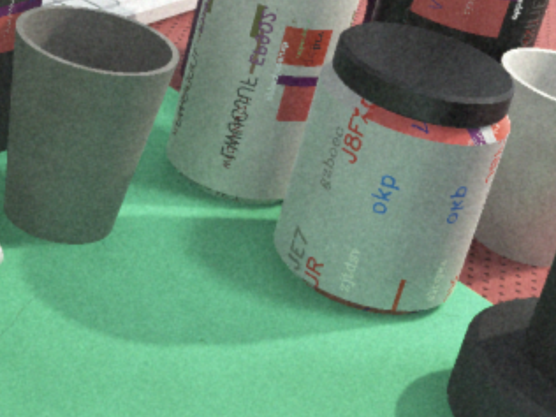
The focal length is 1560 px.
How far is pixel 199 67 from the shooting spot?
29.70 inches

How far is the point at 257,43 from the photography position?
0.731m

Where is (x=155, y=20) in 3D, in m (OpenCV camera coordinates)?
(-0.076, -0.116, 0.959)

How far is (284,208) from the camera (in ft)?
2.380

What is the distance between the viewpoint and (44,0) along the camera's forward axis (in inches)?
35.49

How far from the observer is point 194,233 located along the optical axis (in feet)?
2.414

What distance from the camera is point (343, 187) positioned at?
686 millimetres

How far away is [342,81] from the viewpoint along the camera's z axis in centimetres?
68.7

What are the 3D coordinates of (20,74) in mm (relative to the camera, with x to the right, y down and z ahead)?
(-111, -57, 665)

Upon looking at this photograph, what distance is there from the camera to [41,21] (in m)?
0.693
